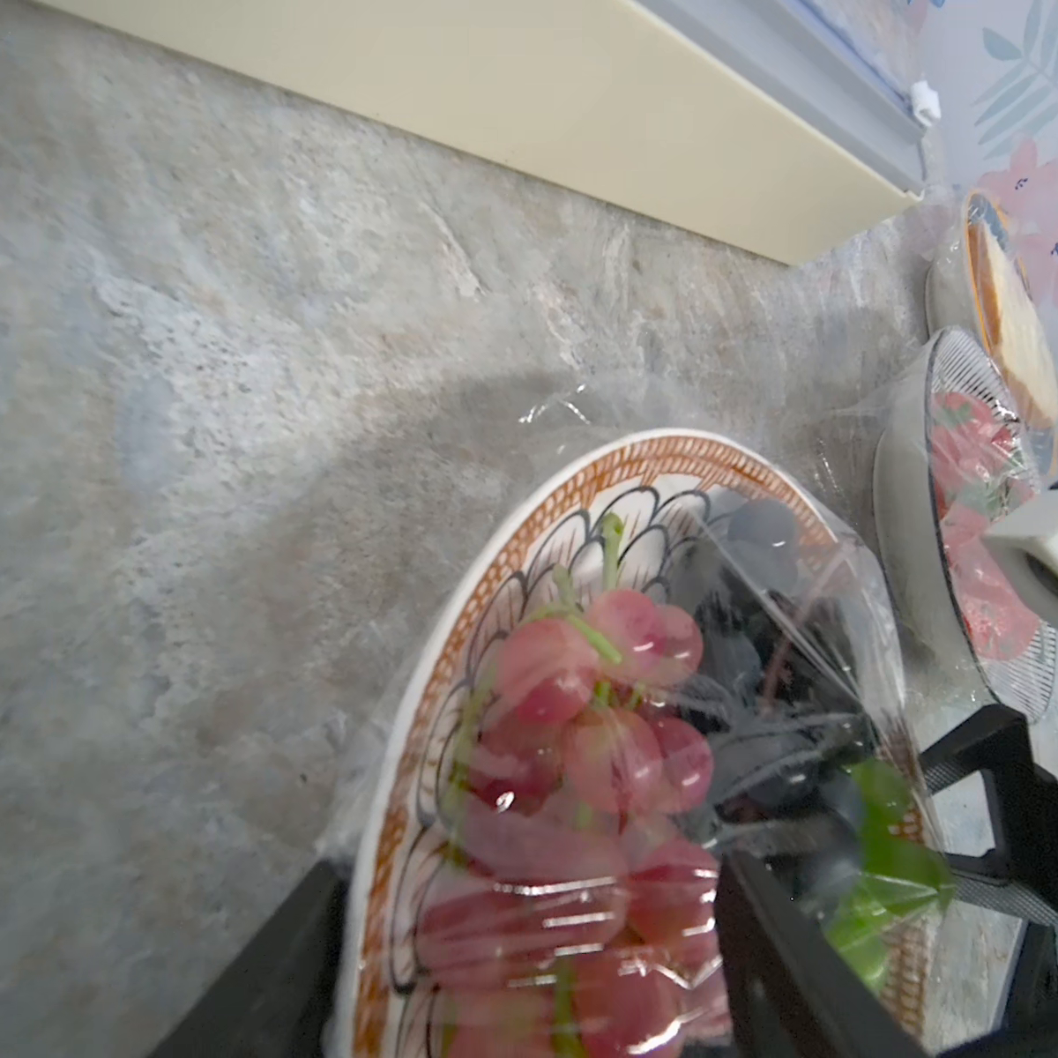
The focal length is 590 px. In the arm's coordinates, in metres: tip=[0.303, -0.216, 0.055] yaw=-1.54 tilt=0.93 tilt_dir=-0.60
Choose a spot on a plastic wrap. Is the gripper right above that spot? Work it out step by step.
Plastic wrap: pixel (797, 631)
Spot straight below the gripper: (513, 862)
Gap right in the image ≈ 0.090 m
Gap up in the image ≈ 0.040 m
Image right, in the arm's axes = (cos(yaw), sin(yaw)) = (cos(-1.54), sin(-1.54)) = (0.031, -1.000)
Image up, in the arm's axes = (-sin(yaw), cos(yaw)) = (1.000, 0.031)
Move = gap right × image right + gap up × image up = 0.090 × (0.031, -1.000) + 0.040 × (1.000, 0.031) = (0.043, -0.089) m
Target = tip + move = (0.303, -0.216) + (0.043, -0.089) = (0.346, -0.305) m
Distance to move = √(0.043² + (-0.089)²) = 0.099 m
Lined up (within 0.02 m)? 0.099 ≥ 0.02, so no
